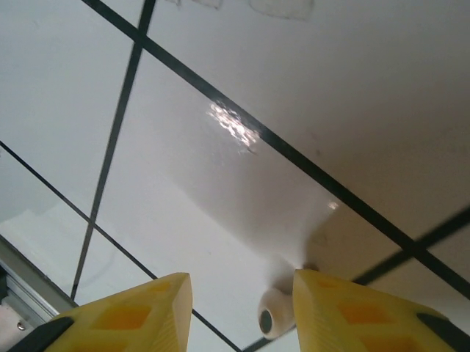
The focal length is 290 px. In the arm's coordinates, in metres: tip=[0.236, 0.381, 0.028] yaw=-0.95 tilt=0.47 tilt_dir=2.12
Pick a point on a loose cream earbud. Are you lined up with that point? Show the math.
Loose cream earbud: pixel (273, 317)
Going straight down, the gripper lands at: (259, 257)
Gap right in the picture ≈ 0.009 m
Gap up in the picture ≈ -0.019 m
Picture right, in the arm's axes = (cos(yaw), sin(yaw)) = (cos(-0.95), sin(-0.95)) = (0.582, -0.813)
Picture up, in the arm's axes = (-sin(yaw), cos(yaw)) = (0.813, 0.582)
Move = gap right × picture right + gap up × picture up = 0.009 × (0.582, -0.813) + (-0.019) × (0.813, 0.582) = (-0.010, -0.018) m
Goal = tip + move = (0.236, 0.381) + (-0.010, -0.018) = (0.226, 0.363) m
Distance to move = √((-0.010)² + (-0.018)²) = 0.021 m
Lined up (within 0.02 m)? 0.021 ≥ 0.02, so no
